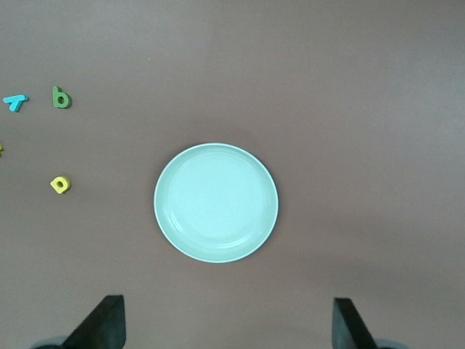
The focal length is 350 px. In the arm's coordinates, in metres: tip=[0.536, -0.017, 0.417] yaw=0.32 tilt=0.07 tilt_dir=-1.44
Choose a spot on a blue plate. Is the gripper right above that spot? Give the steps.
Blue plate: pixel (215, 197)
Spot straight below the gripper: (249, 168)
Offset right in the image ≈ -0.057 m
Offset up in the image ≈ -0.049 m
Image right, in the arm's axes = (cos(yaw), sin(yaw)) = (cos(0.32), sin(0.32)) = (0.949, 0.315)
Image up, in the arm's axes = (-sin(yaw), cos(yaw)) = (-0.315, 0.949)
Move = offset right · image right + offset up · image up = -0.057 · (0.949, 0.315) + (-0.049) · (-0.315, 0.949) = (-0.039, -0.064) m
New position = tip + move = (0.536, -0.017) + (-0.039, -0.064) = (0.497, -0.081) m
Distance to move = √((-0.039)² + (-0.064)²) = 0.075 m
Lined up (within 0.02 m)? 0.075 ≥ 0.02, so no
